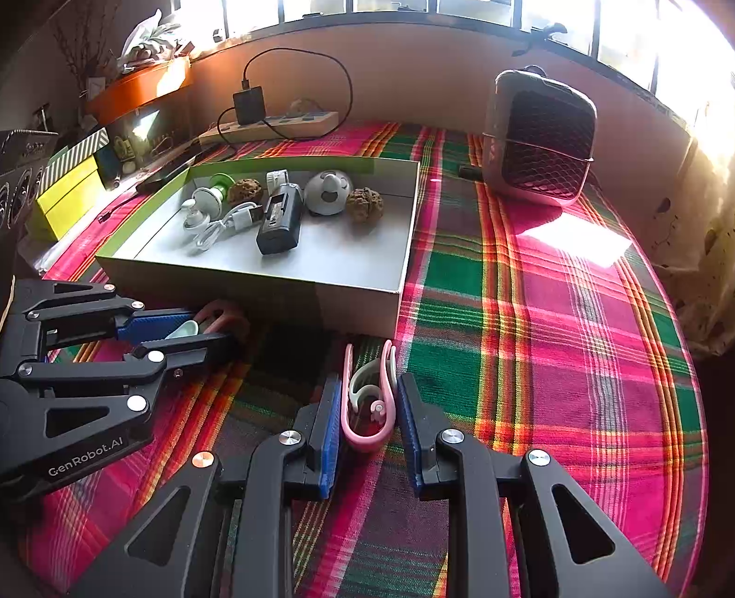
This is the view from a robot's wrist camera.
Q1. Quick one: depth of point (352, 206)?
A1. approx. 19.7 centimetres

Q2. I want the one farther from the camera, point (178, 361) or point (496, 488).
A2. point (178, 361)

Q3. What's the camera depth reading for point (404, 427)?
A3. approx. 8.9 centimetres

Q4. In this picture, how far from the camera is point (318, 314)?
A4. approx. 14.1 centimetres

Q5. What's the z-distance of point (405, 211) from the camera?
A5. approx. 22.2 centimetres

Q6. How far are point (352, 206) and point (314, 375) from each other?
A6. approx. 12.1 centimetres

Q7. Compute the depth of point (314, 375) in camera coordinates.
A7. approx. 13.4 centimetres

